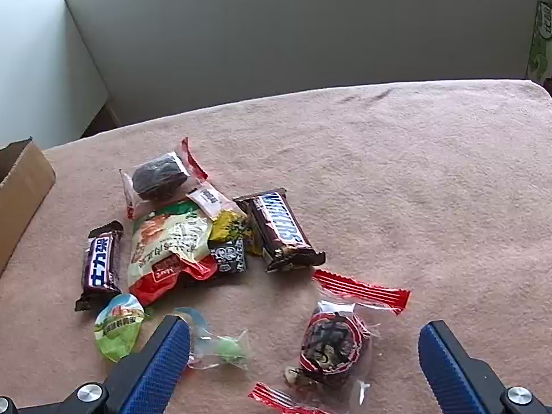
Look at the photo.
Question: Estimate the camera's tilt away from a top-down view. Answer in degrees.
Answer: Approximately 44 degrees.

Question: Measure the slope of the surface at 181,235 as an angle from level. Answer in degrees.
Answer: Approximately 24 degrees.

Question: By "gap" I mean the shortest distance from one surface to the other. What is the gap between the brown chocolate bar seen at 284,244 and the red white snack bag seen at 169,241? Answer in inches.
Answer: Approximately 1.2 in.

